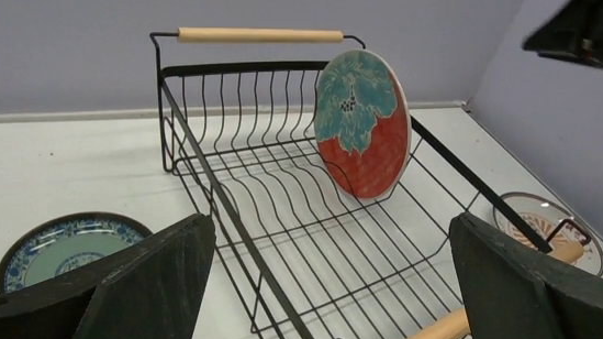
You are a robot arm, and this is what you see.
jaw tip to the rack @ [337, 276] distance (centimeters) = 41.6
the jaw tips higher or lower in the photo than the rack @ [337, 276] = higher
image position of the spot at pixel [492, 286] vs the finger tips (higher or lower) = lower
